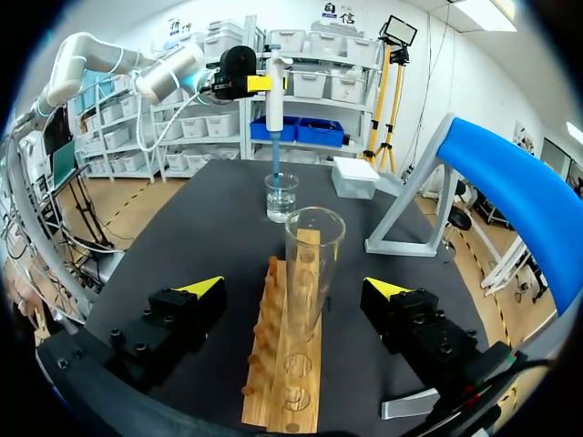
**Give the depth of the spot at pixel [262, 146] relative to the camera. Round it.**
206 cm

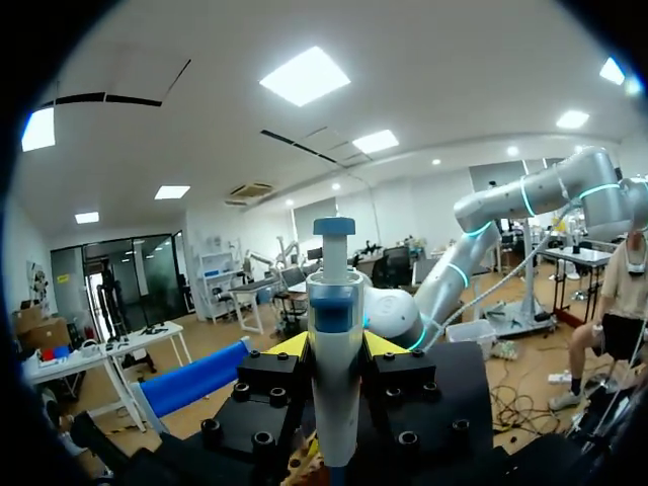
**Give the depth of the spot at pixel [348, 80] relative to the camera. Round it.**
141 cm

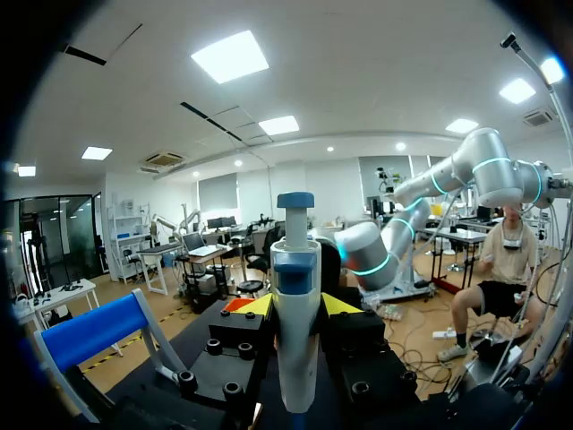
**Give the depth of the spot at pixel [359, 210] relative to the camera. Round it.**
514 cm

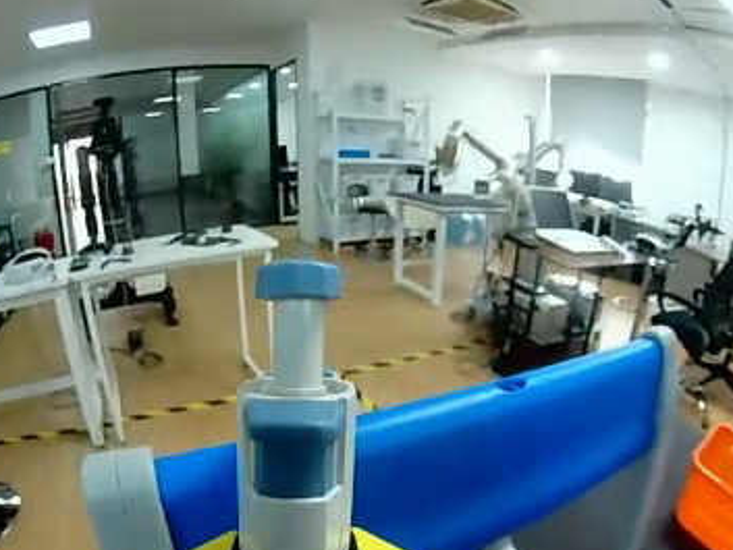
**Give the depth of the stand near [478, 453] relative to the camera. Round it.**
15 cm

